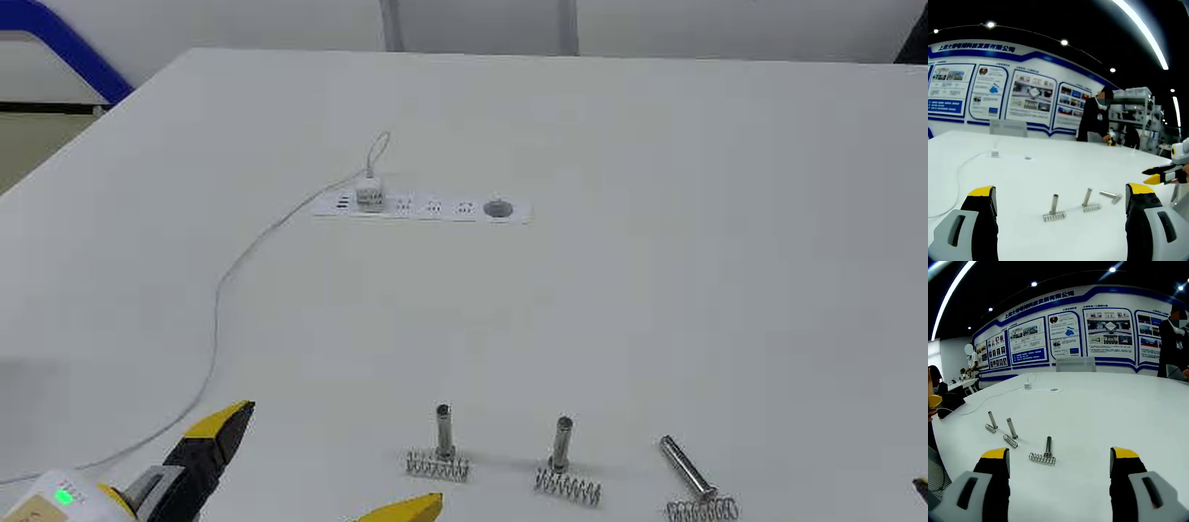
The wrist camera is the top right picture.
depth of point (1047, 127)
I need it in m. Somewhere near 2.427 meters.
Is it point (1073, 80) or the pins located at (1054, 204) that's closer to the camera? The pins located at (1054, 204) is nearer the lens.
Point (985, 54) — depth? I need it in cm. Maybe 157.5 centimeters.
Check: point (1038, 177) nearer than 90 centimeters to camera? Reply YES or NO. YES
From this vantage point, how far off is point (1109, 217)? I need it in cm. 20.8 centimeters, roughly.
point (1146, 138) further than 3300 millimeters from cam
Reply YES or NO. NO
